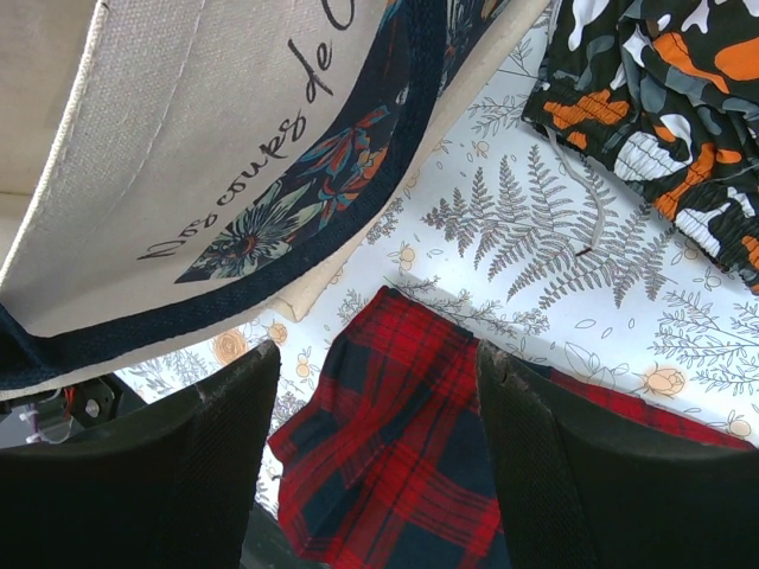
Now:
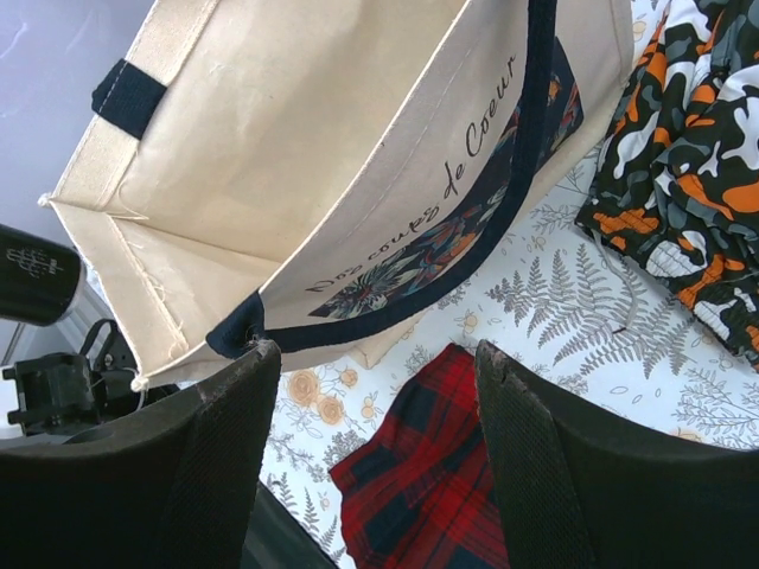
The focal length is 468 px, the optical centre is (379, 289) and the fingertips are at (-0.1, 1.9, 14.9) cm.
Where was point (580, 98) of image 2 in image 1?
out of view
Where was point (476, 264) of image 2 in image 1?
[386, 192]
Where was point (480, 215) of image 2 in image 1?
[391, 120]
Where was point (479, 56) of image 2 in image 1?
out of view
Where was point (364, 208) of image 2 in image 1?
[135, 134]
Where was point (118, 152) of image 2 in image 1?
out of view
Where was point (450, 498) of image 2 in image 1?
[395, 469]
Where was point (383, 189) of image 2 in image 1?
[161, 95]
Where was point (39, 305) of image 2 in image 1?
out of view
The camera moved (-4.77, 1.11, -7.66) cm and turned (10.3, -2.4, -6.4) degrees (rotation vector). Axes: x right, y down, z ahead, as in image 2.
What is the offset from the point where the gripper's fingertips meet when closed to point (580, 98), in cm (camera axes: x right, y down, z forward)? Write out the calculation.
In image 1: out of view, so can't triangulate
Depth ≈ 31.4 cm
Right of the camera ≈ 13.6 cm
Down from the camera ≈ -13.0 cm
Offset = (right, down, depth) - fingertips = (13.6, -13.0, 31.4) - (-0.1, 1.9, 14.9) = (13.7, -14.9, 16.5) cm
Is that point where the fingertips would close? no
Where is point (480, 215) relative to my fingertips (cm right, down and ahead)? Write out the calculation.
In image 1: (391, 120)
Lens distortion: small
Corrected for the turn = (391, 120) rotated by (-10.3, 2.4, 6.4) degrees = (423, 213)
Parallax in x = 423 - 480 = -57 px
Pixels from centre = 423 - 379 = 44 px
Depth = (focal length × move right - pixels from centre × move ahead) / parallax = (468 × (-4.77) - 44 × (-7.66)) / (-57) = (-2232.36 - (-337.04)) / (-57) = -1895.32 / (-57) = 33.3 cm
Right of the camera = (x - centre x) × depth / focal length = (480 - 379) × 33.3 / 468 = 7.2 cm
Down from the camera = (y - centre y) × depth / focal length = (215 - 289) × 33.3 / 468 = -5.3 cm
Offset = (right, down, depth) - fingertips = (7.2, -5.3, 33.3) - (-0.1, 1.9, 14.9) = (7.3, -7.2, 18.4) cm
Is that point where the fingertips would close? no
